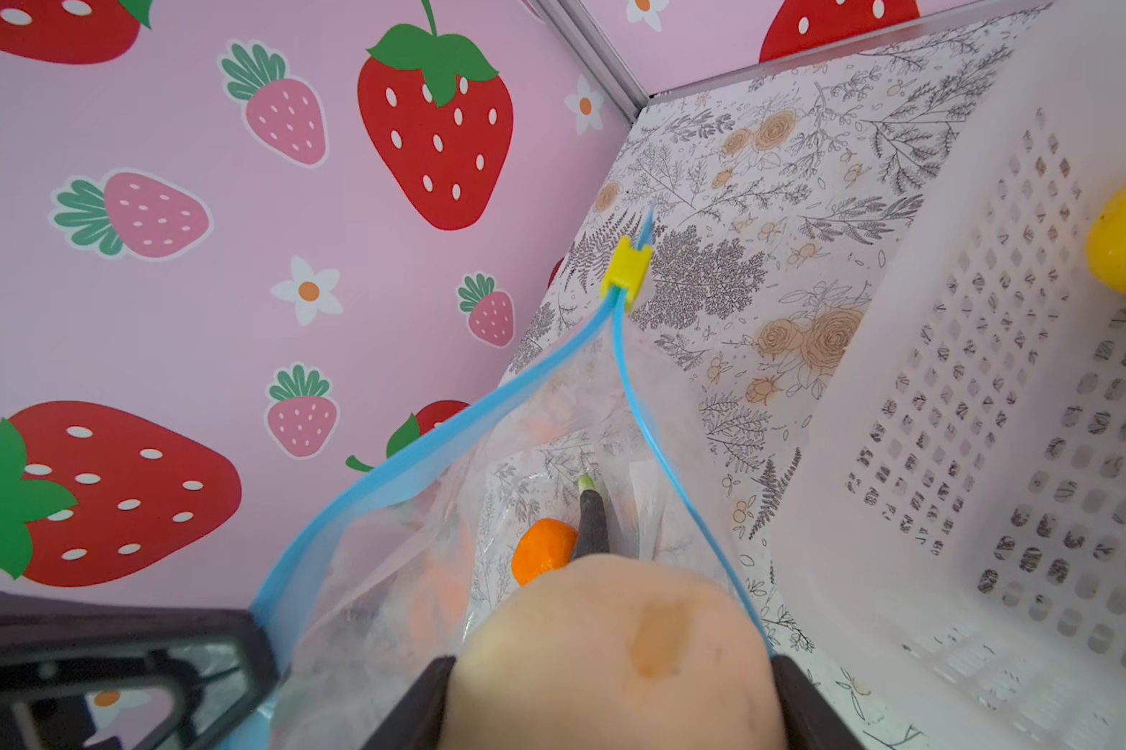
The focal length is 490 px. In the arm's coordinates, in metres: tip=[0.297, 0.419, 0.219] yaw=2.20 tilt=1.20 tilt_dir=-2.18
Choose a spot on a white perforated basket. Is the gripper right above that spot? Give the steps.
White perforated basket: pixel (1047, 519)
Where the gripper would land: (609, 687)
Error right in the image ≈ 0.088 m
Error up in the image ≈ 0.071 m
Image right, in the arm's axes = (cos(yaw), sin(yaw)) = (cos(2.20), sin(2.20)) = (-0.589, 0.808)
Image up, in the arm's axes = (-sin(yaw), cos(yaw)) = (-0.808, -0.589)
Move = error right × image right + error up × image up = 0.088 × (-0.589, 0.808) + 0.071 × (-0.808, -0.589) = (-0.109, 0.029) m
Goal = tip + move = (0.297, 0.419) + (-0.109, 0.029) = (0.188, 0.448) m
Length of the move = √((-0.109)² + 0.029²) = 0.113 m
Lined up (within 0.02 m)? 0.113 ≥ 0.02, so no
